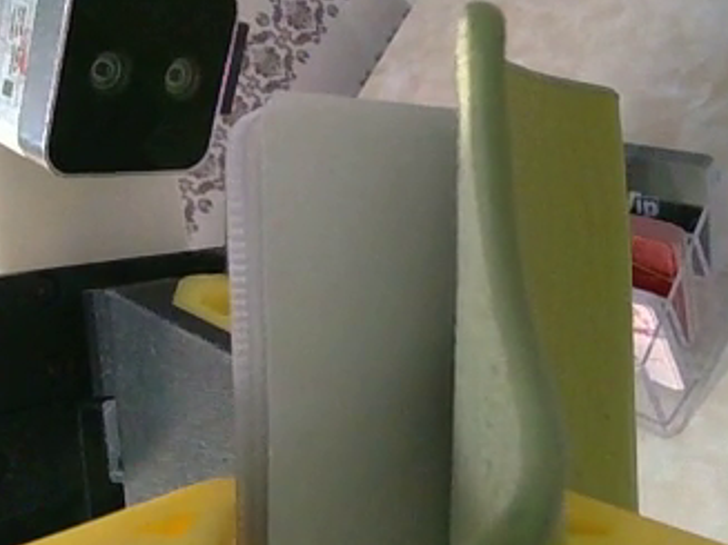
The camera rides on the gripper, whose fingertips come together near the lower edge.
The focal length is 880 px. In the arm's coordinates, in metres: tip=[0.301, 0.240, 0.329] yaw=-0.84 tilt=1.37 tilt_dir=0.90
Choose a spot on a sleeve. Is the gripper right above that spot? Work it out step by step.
Sleeve: pixel (346, 361)
Where the gripper would land: (371, 522)
Gap right in the image ≈ 0.009 m (as if seen from straight overhead; perspective puts the point's pixel left of the landing spot)
Gap up in the image ≈ 0.010 m
Image right, in the arm's axes = (cos(yaw), sin(yaw)) = (cos(-0.84), sin(-0.84)) = (0.667, -0.745)
Image up, in the arm's axes = (-sin(yaw), cos(yaw)) = (0.745, 0.667)
Move = gap right × image right + gap up × image up = 0.009 × (0.667, -0.745) + 0.010 × (0.745, 0.667) = (0.013, 0.000) m
New position = tip + move = (0.301, 0.240) + (0.013, 0.000) = (0.314, 0.240) m
Length of the move = √(0.013² + 0.000²) = 0.013 m
Lined up (within 0.02 m)? 0.013 < 0.02, so yes
